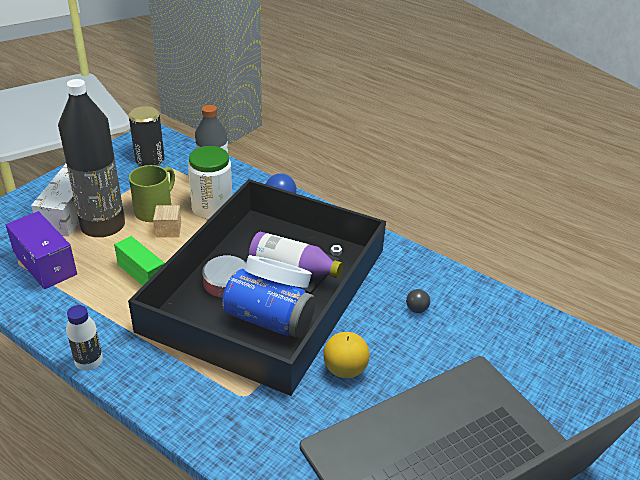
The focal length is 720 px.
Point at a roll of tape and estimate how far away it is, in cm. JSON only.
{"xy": [278, 272], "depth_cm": 118.7}
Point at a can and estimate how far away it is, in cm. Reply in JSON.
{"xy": [146, 136], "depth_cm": 155.8}
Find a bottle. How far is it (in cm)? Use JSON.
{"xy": [91, 164], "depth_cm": 130.9}
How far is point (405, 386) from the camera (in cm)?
115.4
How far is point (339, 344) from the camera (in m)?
1.129
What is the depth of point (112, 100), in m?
2.414
